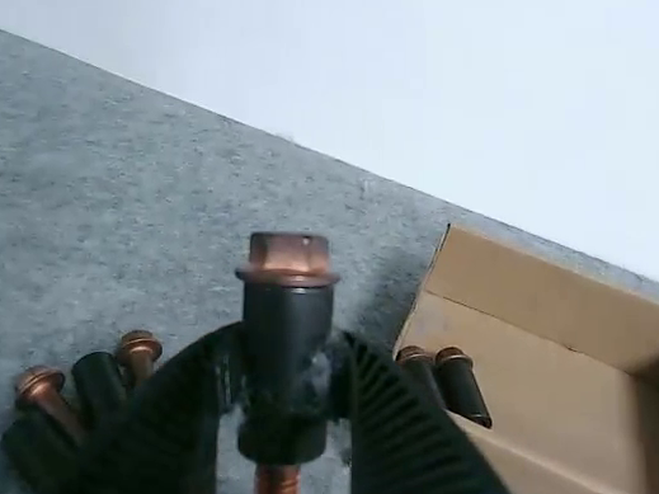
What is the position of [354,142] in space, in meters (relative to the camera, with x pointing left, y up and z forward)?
(-0.021, 0.087, 0.476)

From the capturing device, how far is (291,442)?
10.5 centimetres

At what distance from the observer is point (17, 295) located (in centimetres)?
27.8

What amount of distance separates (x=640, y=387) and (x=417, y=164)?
8.85 inches

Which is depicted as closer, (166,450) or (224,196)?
(166,450)

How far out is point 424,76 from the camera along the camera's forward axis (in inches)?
17.06

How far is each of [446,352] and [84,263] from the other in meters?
0.197

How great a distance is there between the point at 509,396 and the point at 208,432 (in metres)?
0.241

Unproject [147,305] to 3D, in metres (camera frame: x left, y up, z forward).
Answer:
(0.093, -0.030, 0.294)

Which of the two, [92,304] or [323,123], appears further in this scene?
[323,123]

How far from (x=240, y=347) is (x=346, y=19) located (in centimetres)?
37.9

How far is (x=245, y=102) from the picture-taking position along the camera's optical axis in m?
0.492

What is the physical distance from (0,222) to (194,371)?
0.898 feet

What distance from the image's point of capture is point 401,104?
449 millimetres

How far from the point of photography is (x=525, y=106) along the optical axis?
0.420 meters

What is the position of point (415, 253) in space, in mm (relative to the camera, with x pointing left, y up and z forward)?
(-60, -4, 396)

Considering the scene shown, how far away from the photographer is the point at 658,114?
39.4 cm

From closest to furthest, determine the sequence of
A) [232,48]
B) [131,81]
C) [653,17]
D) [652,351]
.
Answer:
[652,351] < [653,17] < [232,48] < [131,81]

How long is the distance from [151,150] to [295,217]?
0.125 meters

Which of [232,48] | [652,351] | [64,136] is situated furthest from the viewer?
[232,48]

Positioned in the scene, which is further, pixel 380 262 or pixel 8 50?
pixel 8 50

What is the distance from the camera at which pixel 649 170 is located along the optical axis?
412mm

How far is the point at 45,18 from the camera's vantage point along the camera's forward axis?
0.524m
